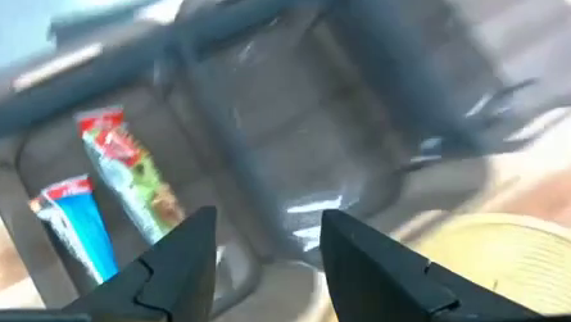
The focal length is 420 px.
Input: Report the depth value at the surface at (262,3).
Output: 12 inches
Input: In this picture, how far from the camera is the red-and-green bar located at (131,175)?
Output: 10 inches
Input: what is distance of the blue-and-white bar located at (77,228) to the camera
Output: 10 inches
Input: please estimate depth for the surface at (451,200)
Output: 11 inches
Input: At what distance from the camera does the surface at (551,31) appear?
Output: 17 inches
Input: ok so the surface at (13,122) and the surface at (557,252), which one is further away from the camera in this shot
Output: The surface at (557,252)
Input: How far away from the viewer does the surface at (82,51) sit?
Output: 9 inches
